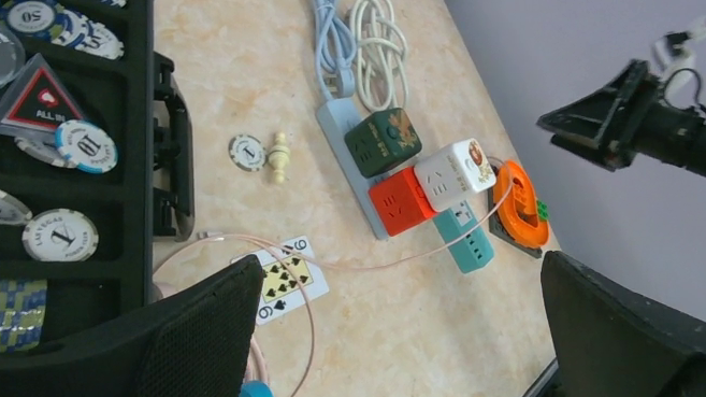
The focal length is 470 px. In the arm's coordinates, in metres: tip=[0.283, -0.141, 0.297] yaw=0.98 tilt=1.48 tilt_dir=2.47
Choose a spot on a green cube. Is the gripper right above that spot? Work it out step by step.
Green cube: at (382, 140)
Going straight down, the gripper lands at: (146, 392)
Gap right in the image ≈ 0.139 m
Gap up in the image ≈ 0.258 m
Image right, in the arm's axes = (cos(yaw), sin(yaw)) = (cos(0.98), sin(0.98)) = (0.557, 0.830)
Image up, in the arm's axes = (-sin(yaw), cos(yaw)) = (-0.830, 0.557)
Move = gap right × image right + gap up × image up = 0.139 × (0.557, 0.830) + 0.258 × (-0.830, 0.557) = (-0.137, 0.259) m
Goal = tip + move = (0.283, -0.141) + (-0.137, 0.259) = (0.146, 0.118) m
Length of the move = √((-0.137)² + 0.259²) = 0.293 m
Lined up (within 0.02 m)? 0.293 ≥ 0.02, so no
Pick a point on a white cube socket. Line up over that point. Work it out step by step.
White cube socket: at (455, 174)
Going straight down, the gripper lands at: (146, 392)
Gap right in the image ≈ 0.193 m
Gap up in the image ≈ 0.211 m
Image right, in the arm's axes = (cos(yaw), sin(yaw)) = (cos(0.98), sin(0.98)) = (0.557, 0.830)
Image up, in the arm's axes = (-sin(yaw), cos(yaw)) = (-0.830, 0.557)
Move = gap right × image right + gap up × image up = 0.193 × (0.557, 0.830) + 0.211 × (-0.830, 0.557) = (-0.068, 0.278) m
Goal = tip + move = (0.283, -0.141) + (-0.068, 0.278) = (0.215, 0.137) m
Length of the move = √((-0.068)² + 0.278²) = 0.286 m
Lined up to begin with (within 0.02 m)? 0.286 ≥ 0.02, so no
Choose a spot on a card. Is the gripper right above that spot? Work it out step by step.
Card: at (281, 296)
Going straight down, the gripper lands at: (146, 392)
Gap right in the image ≈ 0.092 m
Gap up in the image ≈ 0.096 m
Image right, in the arm's axes = (cos(yaw), sin(yaw)) = (cos(0.98), sin(0.98)) = (0.557, 0.830)
Image up, in the arm's axes = (-sin(yaw), cos(yaw)) = (-0.830, 0.557)
Move = gap right × image right + gap up × image up = 0.092 × (0.557, 0.830) + 0.096 × (-0.830, 0.557) = (-0.028, 0.130) m
Goal = tip + move = (0.283, -0.141) + (-0.028, 0.130) = (0.255, -0.011) m
Length of the move = √((-0.028)² + 0.130²) = 0.133 m
Lined up (within 0.02 m)? 0.133 ≥ 0.02, so no
